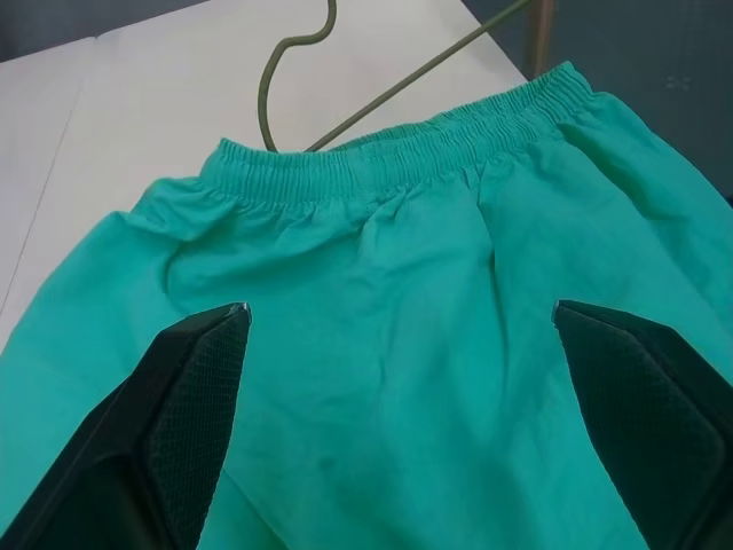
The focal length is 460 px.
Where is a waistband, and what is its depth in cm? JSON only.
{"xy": [403, 155], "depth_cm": 24.8}
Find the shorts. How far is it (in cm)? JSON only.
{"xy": [401, 260], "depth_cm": 21.1}
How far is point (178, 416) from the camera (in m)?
0.07
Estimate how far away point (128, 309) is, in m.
0.23
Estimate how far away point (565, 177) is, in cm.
22.3
